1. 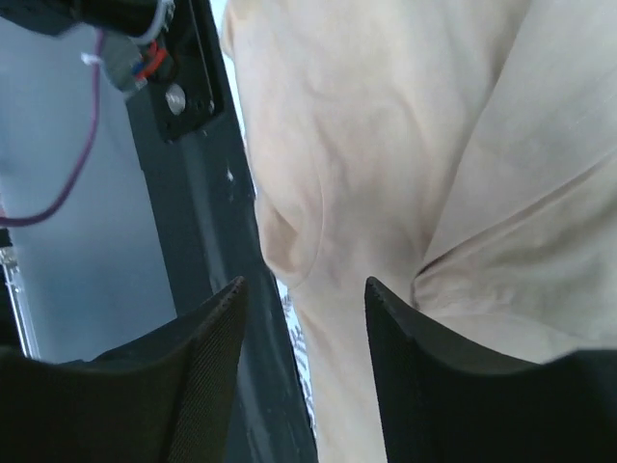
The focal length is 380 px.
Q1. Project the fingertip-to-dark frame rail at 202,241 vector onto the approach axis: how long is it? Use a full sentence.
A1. The approach depth from the fingertips to the dark frame rail at 202,241 is about 103 mm.

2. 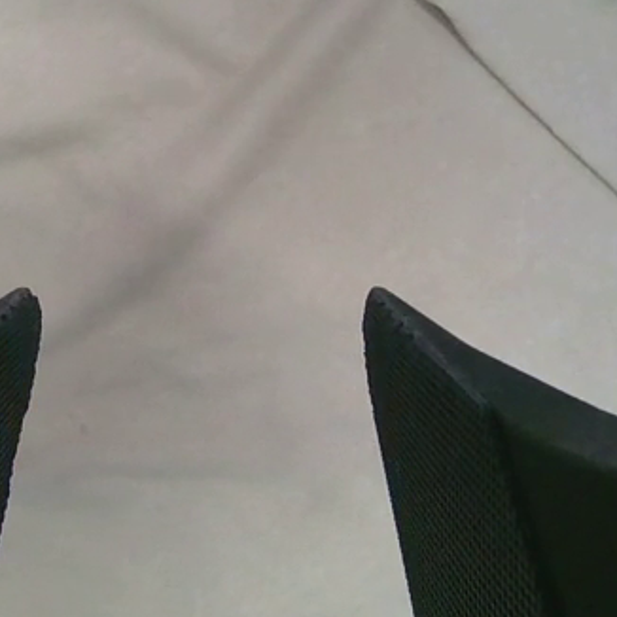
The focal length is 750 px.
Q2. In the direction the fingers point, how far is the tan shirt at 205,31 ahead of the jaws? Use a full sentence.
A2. Counting only the direction the gripper points, the tan shirt at 205,31 is ahead of the jaw tips by 132 mm.

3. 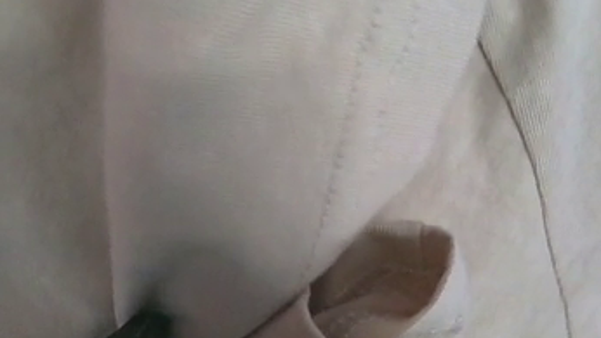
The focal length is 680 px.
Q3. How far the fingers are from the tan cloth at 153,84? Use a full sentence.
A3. The tan cloth at 153,84 lies roughly 58 mm from the fingertips.

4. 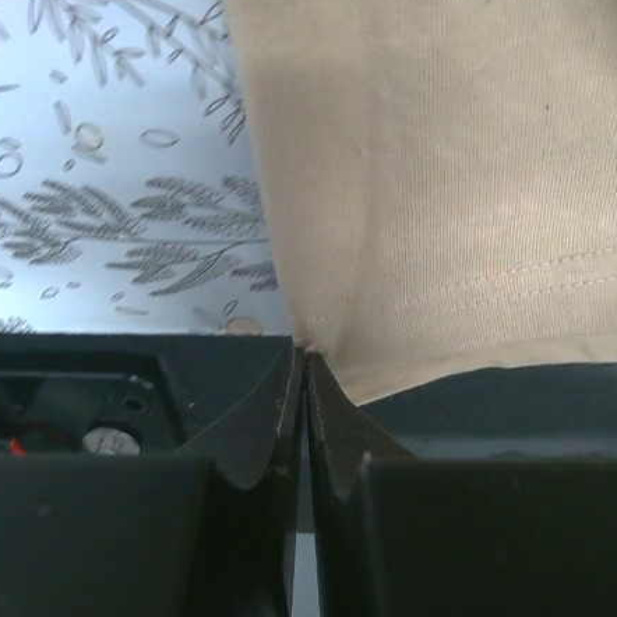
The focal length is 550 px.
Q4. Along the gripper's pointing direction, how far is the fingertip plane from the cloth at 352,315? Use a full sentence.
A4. Ignoring sideways offset, the cloth at 352,315 is ahead of the fingertips along the gripper's axis by 12 mm.

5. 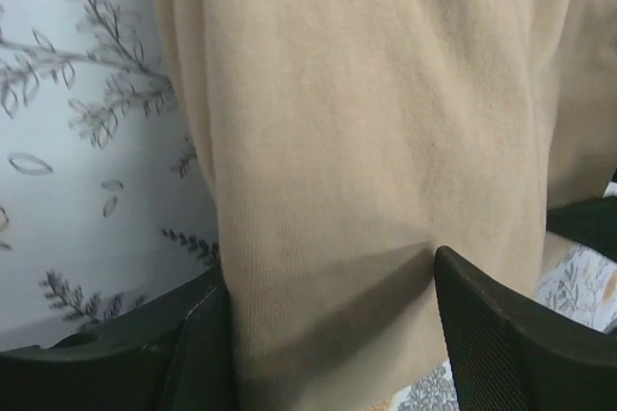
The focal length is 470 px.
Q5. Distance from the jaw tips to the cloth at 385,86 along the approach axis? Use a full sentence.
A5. The remaining forward travel before the fingers are even with the cloth at 385,86 is 23 mm.

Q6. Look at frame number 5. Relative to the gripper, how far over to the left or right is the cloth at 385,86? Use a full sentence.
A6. The arm's lateral step to align the jaws with the cloth at 385,86 is 10 mm right.

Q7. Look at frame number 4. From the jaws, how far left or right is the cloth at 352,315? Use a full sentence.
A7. The lateral shift required before the jaws line up with the cloth at 352,315 is 14 mm right.

